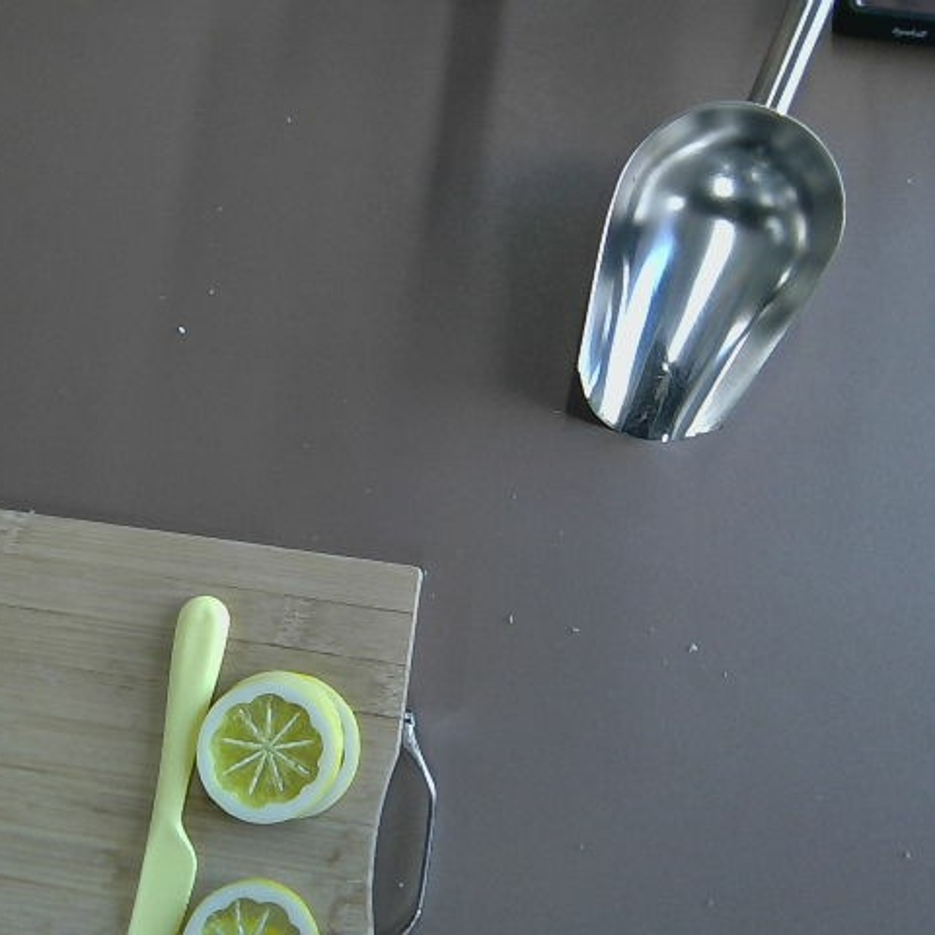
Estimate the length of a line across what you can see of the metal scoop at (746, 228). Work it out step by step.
Physical size ≈ 9.8 cm
Endpoints: (625, 163), (825, 270)
Size in pixels = sqrt((825 - 625)^2 + (270 - 163)^2) = 227 px
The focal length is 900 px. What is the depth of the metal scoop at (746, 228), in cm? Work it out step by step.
Depth = focal length * physical size / size in pixels = 900 * 9.8 / 227 = 38.9 cm
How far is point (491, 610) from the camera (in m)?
0.41
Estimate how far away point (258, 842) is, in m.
0.38
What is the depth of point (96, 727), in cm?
39.0
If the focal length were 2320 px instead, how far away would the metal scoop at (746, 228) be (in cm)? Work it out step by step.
Depth = focal length * physical size / size in pixels = 2320 * 9.8 / 227 = 100.2 cm
